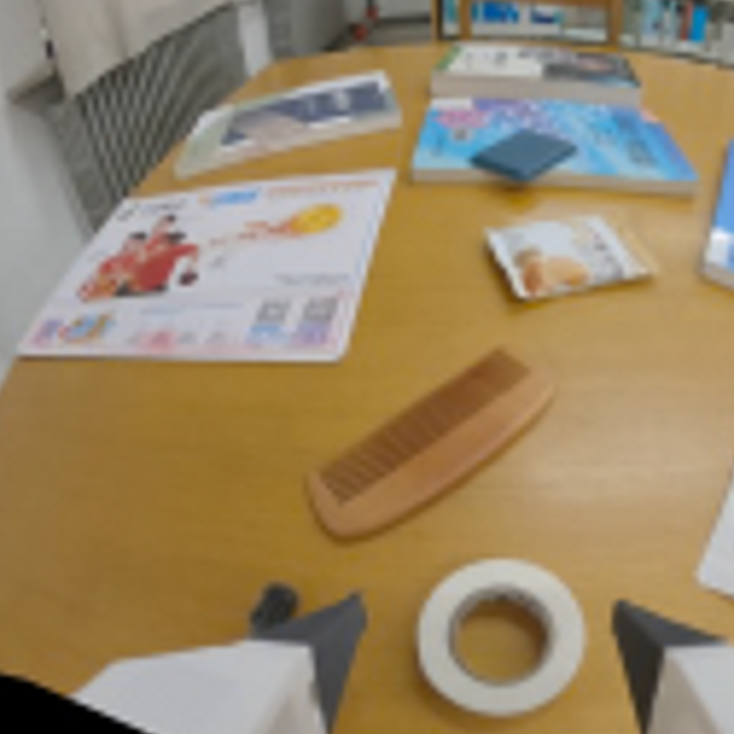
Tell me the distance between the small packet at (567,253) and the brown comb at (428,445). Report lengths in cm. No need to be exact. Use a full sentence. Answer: The straight-line distance between the small packet at (567,253) and the brown comb at (428,445) is 17 centimeters.
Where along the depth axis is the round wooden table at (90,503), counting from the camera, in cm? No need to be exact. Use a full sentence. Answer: The distance between the lens and the round wooden table at (90,503) is 26 centimeters.
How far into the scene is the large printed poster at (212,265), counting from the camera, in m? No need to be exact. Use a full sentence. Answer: The camera is separated from the large printed poster at (212,265) by 0.39 meters.
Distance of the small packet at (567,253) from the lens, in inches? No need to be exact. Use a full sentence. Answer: The camera sees the small packet at (567,253) at a depth of 12 inches.
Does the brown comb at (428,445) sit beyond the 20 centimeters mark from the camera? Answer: yep
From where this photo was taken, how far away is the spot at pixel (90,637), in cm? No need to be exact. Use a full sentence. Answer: Relative to the camera, the spot at pixel (90,637) sits at a depth of 21 centimeters.
